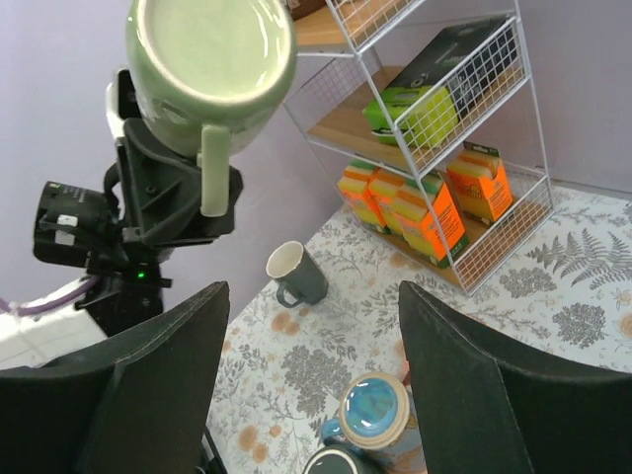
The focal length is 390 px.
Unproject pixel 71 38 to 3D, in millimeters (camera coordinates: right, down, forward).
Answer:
(-382, -317, 598)

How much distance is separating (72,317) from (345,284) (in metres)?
0.478

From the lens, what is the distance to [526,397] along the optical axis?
0.059 metres

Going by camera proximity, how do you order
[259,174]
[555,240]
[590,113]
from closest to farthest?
[590,113] < [555,240] < [259,174]

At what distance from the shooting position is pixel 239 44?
188 mm

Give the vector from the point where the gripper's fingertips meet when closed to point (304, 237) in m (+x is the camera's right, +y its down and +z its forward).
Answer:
(-0.027, -0.028, 0.797)

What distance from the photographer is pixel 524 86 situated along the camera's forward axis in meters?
0.552

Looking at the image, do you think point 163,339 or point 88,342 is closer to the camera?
point 163,339

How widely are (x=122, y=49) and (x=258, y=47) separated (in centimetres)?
57.9

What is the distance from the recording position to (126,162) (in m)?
0.300

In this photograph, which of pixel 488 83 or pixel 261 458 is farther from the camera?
pixel 261 458

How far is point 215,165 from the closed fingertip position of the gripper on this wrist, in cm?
9.7

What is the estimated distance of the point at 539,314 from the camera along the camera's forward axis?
519 mm

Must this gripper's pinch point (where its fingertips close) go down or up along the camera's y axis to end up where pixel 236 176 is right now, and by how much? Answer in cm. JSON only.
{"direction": "up", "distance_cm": 6.0}

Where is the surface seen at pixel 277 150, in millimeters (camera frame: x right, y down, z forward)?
(-83, -196, 839)

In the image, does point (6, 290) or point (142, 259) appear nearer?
point (142, 259)

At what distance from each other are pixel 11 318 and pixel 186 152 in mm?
272

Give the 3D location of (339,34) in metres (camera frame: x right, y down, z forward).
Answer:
(0.022, -0.203, 0.378)

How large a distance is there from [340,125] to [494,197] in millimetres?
263

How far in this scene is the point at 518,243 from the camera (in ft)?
1.966

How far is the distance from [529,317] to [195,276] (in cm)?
63.0

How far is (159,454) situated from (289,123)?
807 millimetres

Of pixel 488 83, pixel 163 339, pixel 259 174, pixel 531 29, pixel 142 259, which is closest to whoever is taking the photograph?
pixel 163 339

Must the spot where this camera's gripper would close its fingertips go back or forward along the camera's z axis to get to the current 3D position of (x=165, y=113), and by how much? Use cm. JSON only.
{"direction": "forward", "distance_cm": 4.7}

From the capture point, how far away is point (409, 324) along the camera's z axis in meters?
0.131

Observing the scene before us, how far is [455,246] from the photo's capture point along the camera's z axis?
618 millimetres

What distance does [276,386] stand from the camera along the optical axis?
67.5 cm
